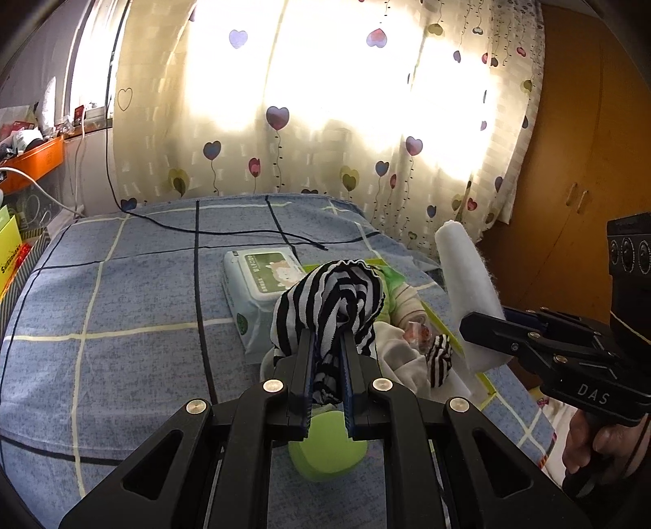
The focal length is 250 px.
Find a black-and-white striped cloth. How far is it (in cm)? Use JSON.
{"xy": [340, 296], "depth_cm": 12.3}
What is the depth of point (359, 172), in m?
0.668
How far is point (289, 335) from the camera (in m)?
0.121
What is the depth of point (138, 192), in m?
0.446
